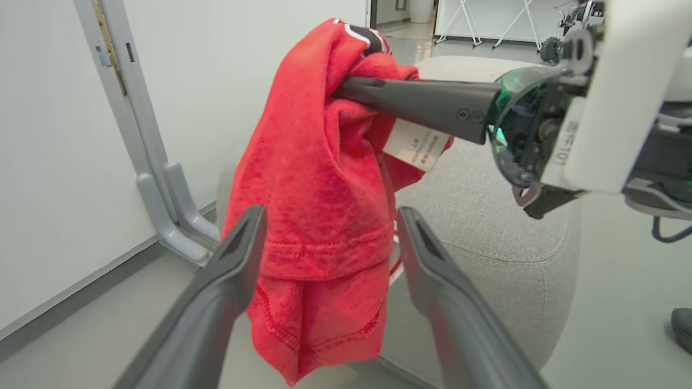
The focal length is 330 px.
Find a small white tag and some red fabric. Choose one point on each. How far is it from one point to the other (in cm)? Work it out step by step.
Small white tag: at (415, 144), depth ~ 15.6 cm
Red fabric: at (318, 173), depth ~ 14.4 cm
Gap in the image plane ~ 4.9 cm
Depth gap = 15.6 - 14.4 = 1.2 cm
Straight-line distance = sqrt(gap in the image plane**2 + depth gap**2) = sqrt(4.9**2 + 1.2**2) = 5.0 cm
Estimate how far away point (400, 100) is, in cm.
14.6
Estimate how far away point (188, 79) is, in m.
0.748
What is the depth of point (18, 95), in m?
0.506
